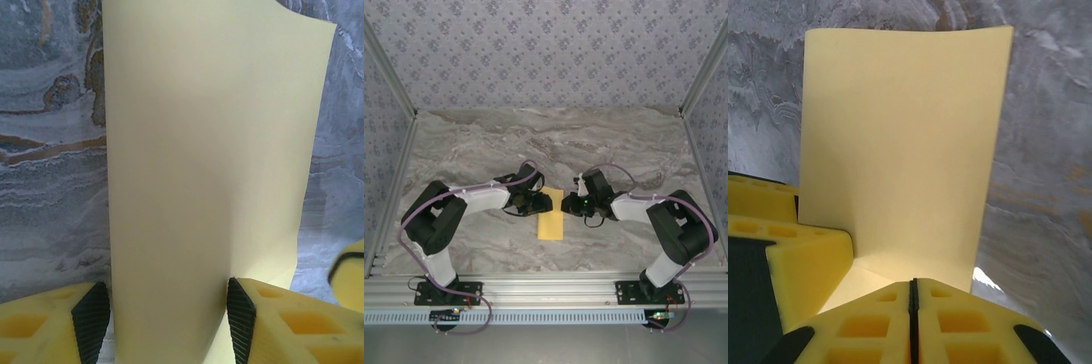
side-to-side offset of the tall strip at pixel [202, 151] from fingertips 0.4 in right.
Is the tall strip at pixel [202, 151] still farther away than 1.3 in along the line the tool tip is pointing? No.
